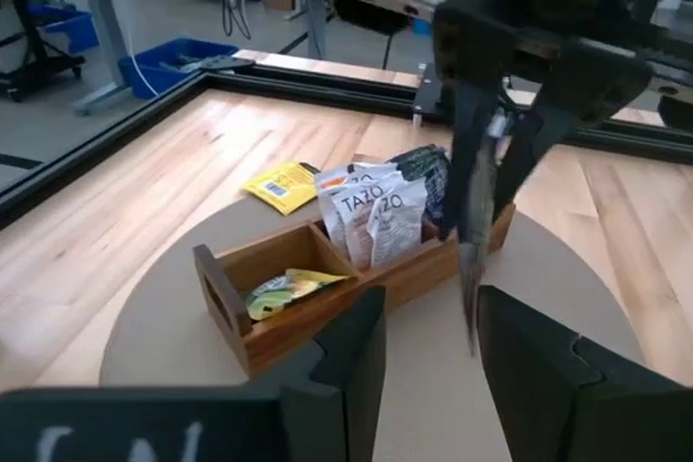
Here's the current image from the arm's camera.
Going sideways, which direction moves the gripper away from the yellow packet at (282, 186): right or left?

right

Does the wooden box at (299, 248) fall outside a 10 cm radius around the gripper's fingertips?

yep

Assess: does a 70 cm forward motion of the gripper leave the fingertips short of the yellow packet at (282, 186)?

nope

